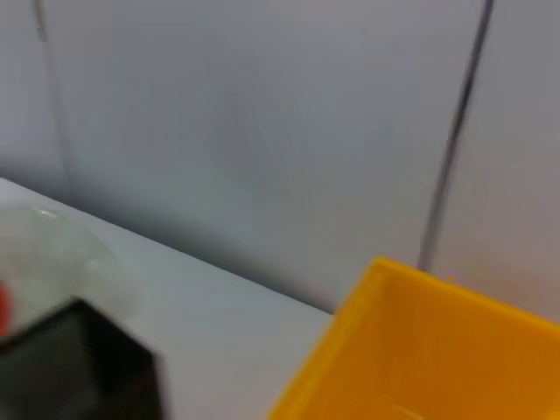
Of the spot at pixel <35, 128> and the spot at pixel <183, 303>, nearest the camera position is the spot at pixel <183, 303>.
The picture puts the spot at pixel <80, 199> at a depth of 57.5 centimetres.
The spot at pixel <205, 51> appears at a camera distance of 42.4 centimetres.
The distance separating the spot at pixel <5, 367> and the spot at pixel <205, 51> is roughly 26.8 centimetres.
